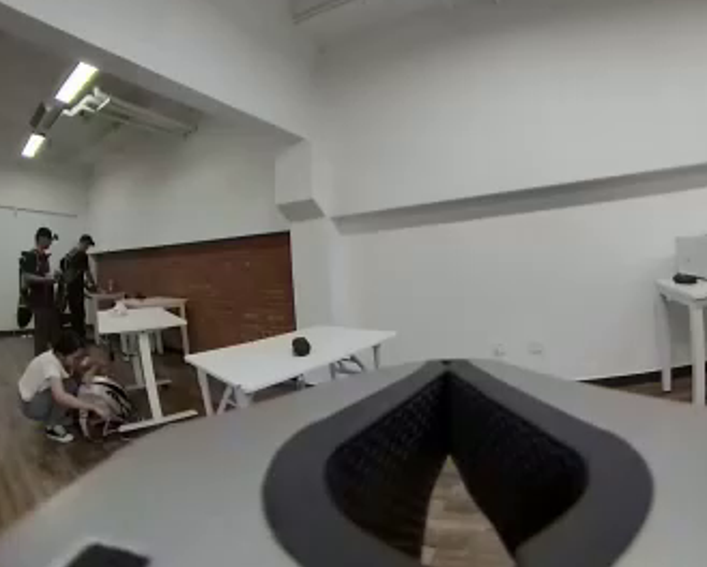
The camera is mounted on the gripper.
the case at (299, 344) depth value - 140.0cm
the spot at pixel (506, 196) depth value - 199.5cm
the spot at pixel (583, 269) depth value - 179.9cm
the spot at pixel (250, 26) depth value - 178.2cm
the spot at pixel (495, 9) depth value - 167.1cm
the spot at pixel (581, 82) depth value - 148.6cm
